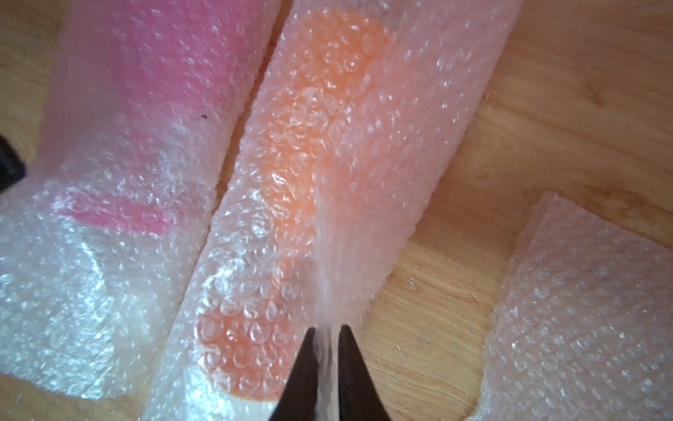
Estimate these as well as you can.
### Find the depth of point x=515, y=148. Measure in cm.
17.0 centimeters

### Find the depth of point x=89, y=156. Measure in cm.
14.7 centimeters

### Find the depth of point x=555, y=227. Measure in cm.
16.0 centimeters

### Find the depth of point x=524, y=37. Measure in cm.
17.8 centimeters

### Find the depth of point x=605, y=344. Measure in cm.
14.8 centimeters

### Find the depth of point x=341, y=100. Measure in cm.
12.2 centimeters

